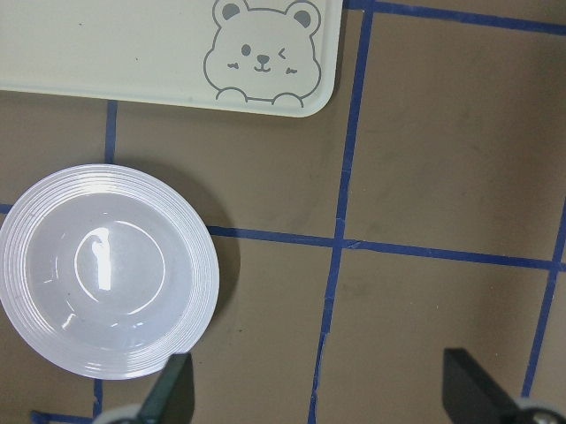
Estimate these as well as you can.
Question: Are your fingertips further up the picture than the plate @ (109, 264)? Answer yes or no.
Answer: no

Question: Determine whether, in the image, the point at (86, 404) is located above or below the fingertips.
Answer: below

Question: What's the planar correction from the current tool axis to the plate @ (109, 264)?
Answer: 198 mm left, 28 mm down

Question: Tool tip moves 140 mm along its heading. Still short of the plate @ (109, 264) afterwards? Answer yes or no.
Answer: yes

